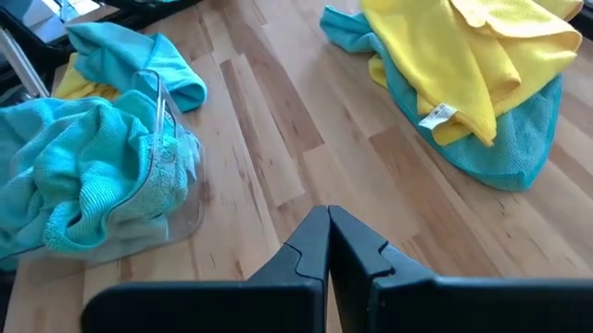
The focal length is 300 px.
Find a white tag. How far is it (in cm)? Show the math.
Position in the image: (443, 111)
Endpoints: (427, 127), (449, 106)
Size in pixels = √((449 - 427)² + (127 - 106)²) = 30 px
Real size ≈ 3.1 cm
Depth = focal length · real size / size in pixels = 300 · 3.1 / 30 = 31.0 cm
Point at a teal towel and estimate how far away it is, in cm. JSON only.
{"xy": [118, 52], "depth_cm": 45.3}
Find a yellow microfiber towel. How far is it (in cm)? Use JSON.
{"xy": [480, 51], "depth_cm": 29.9}
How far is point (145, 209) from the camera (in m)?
0.26
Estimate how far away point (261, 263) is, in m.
0.29
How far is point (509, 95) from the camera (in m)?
0.28
